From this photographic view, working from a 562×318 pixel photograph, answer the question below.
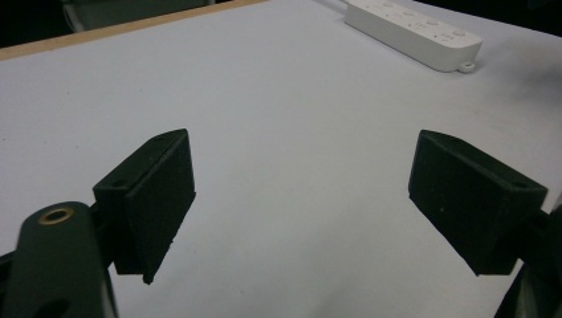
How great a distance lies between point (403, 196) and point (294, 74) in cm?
20.1

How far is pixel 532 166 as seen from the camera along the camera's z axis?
24.4 cm

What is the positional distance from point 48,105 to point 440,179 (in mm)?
352

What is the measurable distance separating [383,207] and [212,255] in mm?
123

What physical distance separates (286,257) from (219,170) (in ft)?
0.298

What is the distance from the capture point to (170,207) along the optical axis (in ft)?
0.290

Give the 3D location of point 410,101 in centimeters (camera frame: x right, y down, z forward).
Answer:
(14.1, -6.3, 31.3)

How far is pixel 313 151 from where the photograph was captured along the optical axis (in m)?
0.249

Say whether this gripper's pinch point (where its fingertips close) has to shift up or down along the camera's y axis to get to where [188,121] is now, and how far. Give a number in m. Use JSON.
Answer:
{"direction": "up", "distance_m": 0.038}

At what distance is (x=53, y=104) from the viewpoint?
28.9cm

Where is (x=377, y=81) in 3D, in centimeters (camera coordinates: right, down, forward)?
(11.5, -9.3, 34.4)

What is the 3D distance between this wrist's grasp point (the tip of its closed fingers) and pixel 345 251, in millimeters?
95

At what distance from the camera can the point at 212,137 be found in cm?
25.8

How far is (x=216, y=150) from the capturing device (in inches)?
9.68

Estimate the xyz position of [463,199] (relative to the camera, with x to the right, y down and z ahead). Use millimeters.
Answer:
(52, 11, 81)

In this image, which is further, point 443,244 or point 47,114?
point 47,114

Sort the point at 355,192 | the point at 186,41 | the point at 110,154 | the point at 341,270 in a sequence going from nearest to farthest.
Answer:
the point at 341,270
the point at 355,192
the point at 110,154
the point at 186,41

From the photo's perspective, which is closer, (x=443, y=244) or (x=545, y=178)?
(x=443, y=244)

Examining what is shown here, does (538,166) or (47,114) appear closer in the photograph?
(538,166)

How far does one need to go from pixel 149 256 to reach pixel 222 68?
0.314 metres

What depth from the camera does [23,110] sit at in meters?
0.279

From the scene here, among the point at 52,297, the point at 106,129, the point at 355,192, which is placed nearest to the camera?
the point at 52,297

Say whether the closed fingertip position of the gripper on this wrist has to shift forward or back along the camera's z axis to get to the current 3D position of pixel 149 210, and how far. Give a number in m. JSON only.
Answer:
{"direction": "back", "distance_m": 0.035}

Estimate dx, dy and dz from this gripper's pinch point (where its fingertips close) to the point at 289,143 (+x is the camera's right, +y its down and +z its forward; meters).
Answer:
(-0.002, -0.016, 0.144)

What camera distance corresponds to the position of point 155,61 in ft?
1.194

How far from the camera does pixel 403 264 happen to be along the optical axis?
0.176m

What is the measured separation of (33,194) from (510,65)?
1.793 ft
